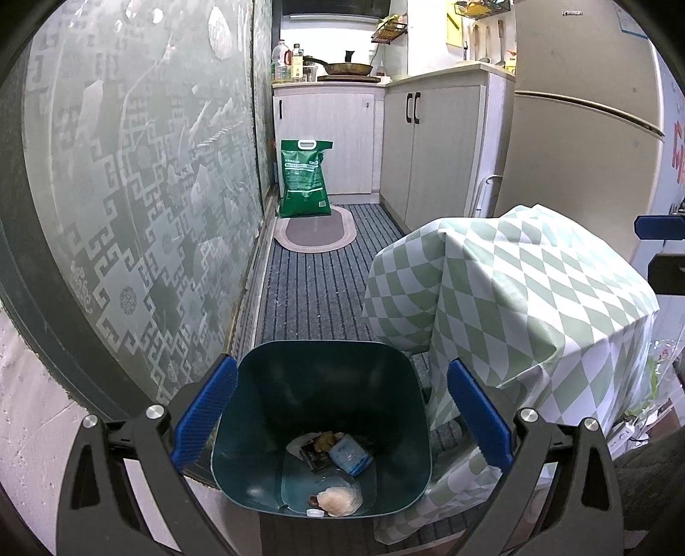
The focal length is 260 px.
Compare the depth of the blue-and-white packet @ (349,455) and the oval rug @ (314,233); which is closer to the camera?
The blue-and-white packet
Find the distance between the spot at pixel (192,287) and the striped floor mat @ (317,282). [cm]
Roughly 57.1 cm
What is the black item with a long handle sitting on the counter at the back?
A frying pan
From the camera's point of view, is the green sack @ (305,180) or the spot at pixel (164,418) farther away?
The green sack @ (305,180)
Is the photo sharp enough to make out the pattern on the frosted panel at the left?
Yes, the pattern on the panel is clear enough to make out.
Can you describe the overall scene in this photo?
A gripper with blue pads is held over an open bin with some rubbish at the bottom. Beyond it is a narrow kitchen with pale cabinets, a fridge and a green bag standing on the floor. A green and white checked cloth covers something on the right, and a patterned frosted panel is on the left.
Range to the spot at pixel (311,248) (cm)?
Roughly 108.4 cm
